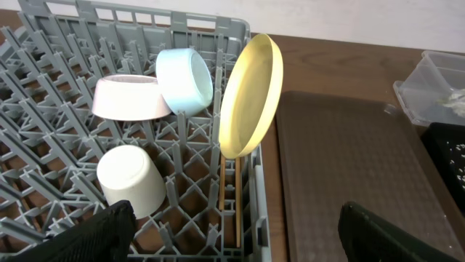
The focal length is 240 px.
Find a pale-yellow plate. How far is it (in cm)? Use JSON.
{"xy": [252, 93], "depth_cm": 36.8}
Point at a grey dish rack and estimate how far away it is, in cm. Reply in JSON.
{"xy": [57, 144], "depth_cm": 30.6}
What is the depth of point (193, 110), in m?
0.381
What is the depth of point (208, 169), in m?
0.382
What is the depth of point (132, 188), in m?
0.258
